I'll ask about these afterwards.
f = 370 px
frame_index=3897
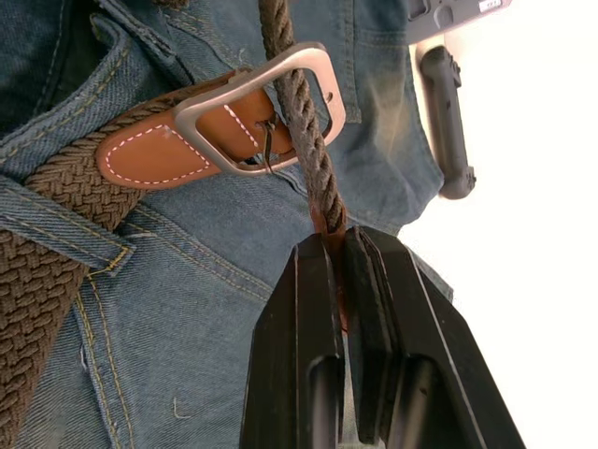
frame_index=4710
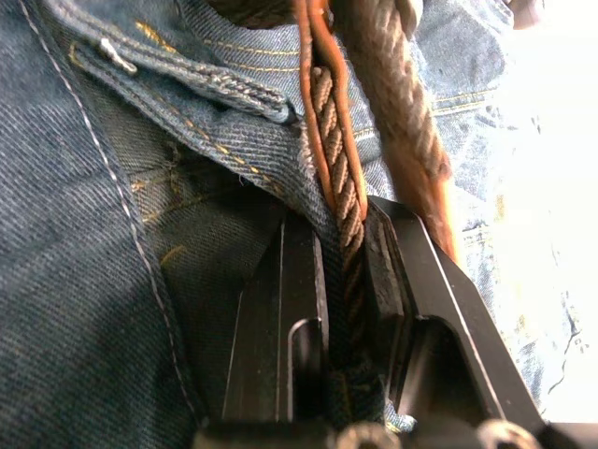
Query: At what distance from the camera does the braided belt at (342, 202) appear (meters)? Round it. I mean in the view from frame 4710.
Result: 0.07 metres.
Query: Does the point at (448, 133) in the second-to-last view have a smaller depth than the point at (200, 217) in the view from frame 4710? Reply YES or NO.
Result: NO.
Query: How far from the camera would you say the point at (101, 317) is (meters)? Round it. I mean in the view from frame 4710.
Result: 0.07 metres.
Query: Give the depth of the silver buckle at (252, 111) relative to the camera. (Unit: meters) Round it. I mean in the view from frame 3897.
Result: 0.10 metres.
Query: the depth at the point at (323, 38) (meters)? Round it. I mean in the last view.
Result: 0.07 metres.
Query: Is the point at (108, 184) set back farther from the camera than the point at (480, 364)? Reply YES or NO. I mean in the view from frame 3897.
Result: YES.
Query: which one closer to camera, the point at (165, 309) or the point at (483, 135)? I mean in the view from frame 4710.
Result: The point at (165, 309).
